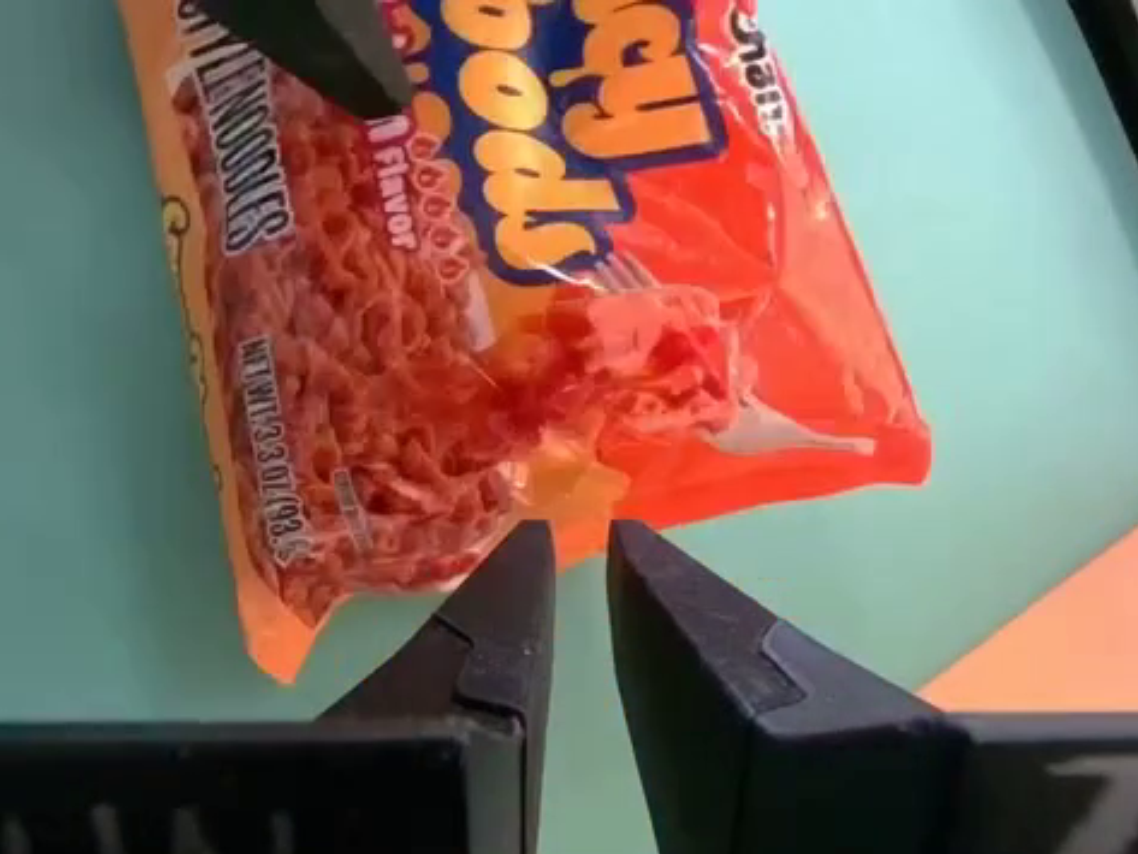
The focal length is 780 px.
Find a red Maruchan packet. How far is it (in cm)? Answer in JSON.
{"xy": [535, 321], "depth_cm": 11.5}
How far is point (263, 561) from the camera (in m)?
0.123
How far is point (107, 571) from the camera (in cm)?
13.3
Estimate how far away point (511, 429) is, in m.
0.119
